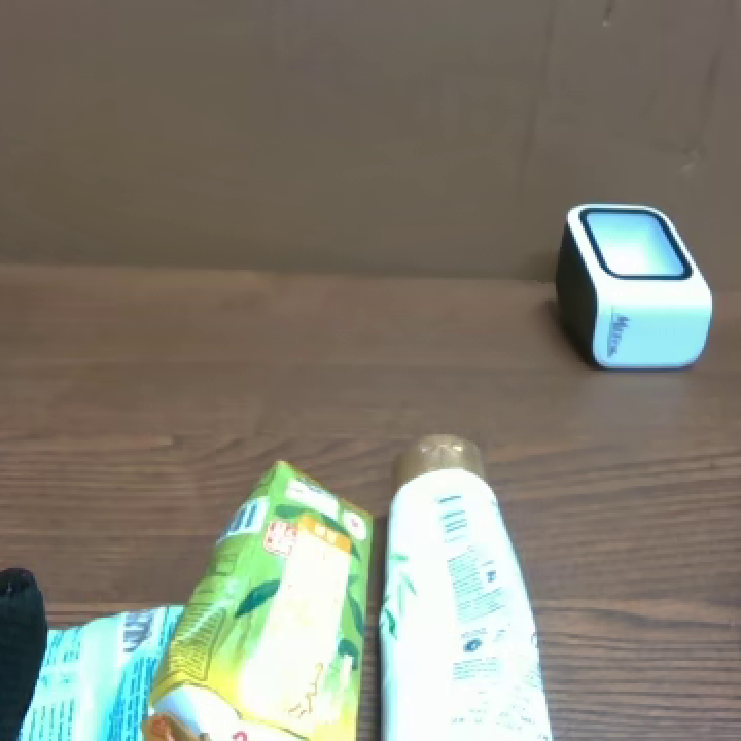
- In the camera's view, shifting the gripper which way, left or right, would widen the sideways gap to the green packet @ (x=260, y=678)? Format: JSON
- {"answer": "right"}
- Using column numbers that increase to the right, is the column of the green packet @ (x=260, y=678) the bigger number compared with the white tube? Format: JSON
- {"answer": "no"}
